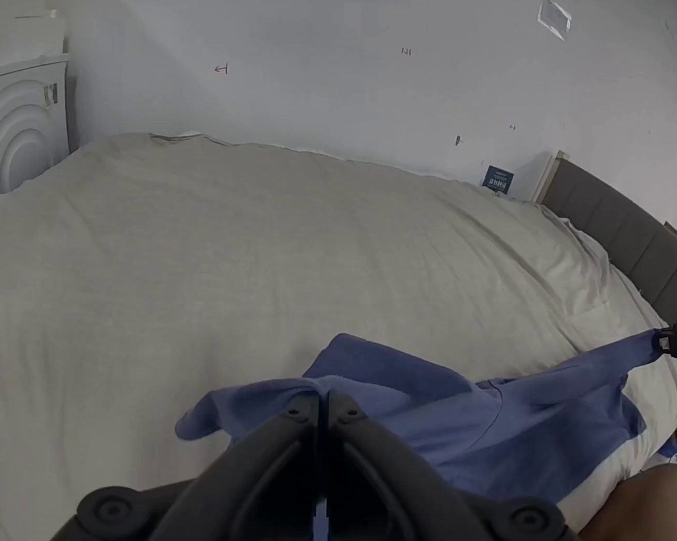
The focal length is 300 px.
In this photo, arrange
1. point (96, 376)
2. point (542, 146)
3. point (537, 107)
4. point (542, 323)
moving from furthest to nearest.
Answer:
1. point (542, 146)
2. point (537, 107)
3. point (542, 323)
4. point (96, 376)

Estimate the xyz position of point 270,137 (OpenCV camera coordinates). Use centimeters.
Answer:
(-25.6, -50.7, 102.6)

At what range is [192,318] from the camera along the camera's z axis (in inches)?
12.60

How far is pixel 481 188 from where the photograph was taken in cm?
120.9

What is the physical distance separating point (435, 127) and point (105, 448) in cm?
134.2

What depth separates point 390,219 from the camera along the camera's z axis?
0.66m

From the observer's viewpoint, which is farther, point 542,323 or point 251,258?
point 542,323

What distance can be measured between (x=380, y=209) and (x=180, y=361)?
551 millimetres

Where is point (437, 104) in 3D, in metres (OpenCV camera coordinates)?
(0.405, -0.673, 1.040)

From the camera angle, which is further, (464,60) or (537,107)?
(537,107)

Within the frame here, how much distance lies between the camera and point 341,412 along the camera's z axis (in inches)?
3.47

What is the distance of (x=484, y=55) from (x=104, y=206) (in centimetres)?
139.2

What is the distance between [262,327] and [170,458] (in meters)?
0.18

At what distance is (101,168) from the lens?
1.825 feet

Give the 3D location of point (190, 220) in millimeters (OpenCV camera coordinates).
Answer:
(-259, -89, 473)

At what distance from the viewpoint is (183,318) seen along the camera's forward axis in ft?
1.03

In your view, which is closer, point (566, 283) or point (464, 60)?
point (566, 283)

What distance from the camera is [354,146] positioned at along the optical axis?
1105 mm

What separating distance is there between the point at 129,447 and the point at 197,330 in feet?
0.50

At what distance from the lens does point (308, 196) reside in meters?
0.65

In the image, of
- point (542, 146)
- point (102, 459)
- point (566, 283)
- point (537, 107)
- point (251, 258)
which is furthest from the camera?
point (542, 146)

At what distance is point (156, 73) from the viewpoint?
0.78 m

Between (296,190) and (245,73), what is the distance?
59.5 centimetres
